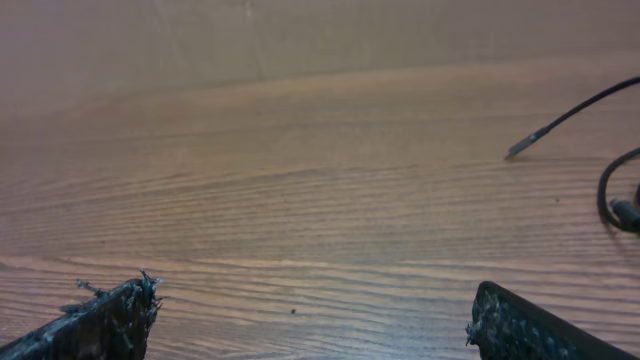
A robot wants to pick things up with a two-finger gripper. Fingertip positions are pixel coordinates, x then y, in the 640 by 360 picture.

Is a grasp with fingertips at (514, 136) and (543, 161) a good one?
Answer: Yes

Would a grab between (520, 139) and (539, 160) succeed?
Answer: Yes

